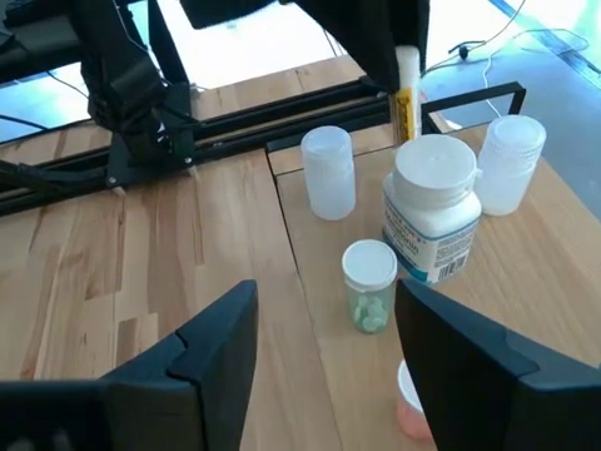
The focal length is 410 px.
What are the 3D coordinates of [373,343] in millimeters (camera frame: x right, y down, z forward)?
(42, 68, 234)

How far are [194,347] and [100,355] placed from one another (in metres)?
0.410

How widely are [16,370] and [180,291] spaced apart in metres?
0.185

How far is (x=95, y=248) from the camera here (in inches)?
19.92

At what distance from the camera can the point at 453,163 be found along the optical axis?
7.86 inches

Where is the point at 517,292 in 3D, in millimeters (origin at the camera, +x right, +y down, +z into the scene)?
(129, 40, 241)

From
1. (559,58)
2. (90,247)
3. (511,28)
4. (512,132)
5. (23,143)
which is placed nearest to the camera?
(512,132)

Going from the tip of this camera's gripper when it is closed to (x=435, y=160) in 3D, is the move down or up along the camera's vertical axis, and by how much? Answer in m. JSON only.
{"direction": "up", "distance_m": 0.051}

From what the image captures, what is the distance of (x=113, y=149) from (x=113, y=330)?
0.913 feet

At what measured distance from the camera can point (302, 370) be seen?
377 mm

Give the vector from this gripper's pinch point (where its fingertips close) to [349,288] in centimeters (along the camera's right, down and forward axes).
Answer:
(1.6, 1.3, 9.2)

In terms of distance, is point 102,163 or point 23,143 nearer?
point 102,163

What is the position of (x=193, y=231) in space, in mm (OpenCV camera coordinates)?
(-133, 7, 501)

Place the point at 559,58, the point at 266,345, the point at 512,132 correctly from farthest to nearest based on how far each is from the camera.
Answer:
the point at 559,58
the point at 266,345
the point at 512,132

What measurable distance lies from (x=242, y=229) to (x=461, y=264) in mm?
298

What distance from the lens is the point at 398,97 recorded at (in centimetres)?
24.3

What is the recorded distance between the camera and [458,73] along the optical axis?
200.4cm

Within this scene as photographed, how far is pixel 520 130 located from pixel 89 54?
44.2cm

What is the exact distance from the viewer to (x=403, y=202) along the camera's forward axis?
21.4cm

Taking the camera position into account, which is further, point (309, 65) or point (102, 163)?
point (309, 65)

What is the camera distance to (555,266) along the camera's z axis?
0.248 metres

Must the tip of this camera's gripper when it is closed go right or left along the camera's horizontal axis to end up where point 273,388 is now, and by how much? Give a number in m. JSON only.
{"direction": "left", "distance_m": 0.034}

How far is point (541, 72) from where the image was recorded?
192.0 cm

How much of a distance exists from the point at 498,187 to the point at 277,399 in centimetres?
25.5

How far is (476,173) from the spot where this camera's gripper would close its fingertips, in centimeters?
12.4

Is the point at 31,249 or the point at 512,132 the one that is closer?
the point at 512,132

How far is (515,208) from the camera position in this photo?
274 mm
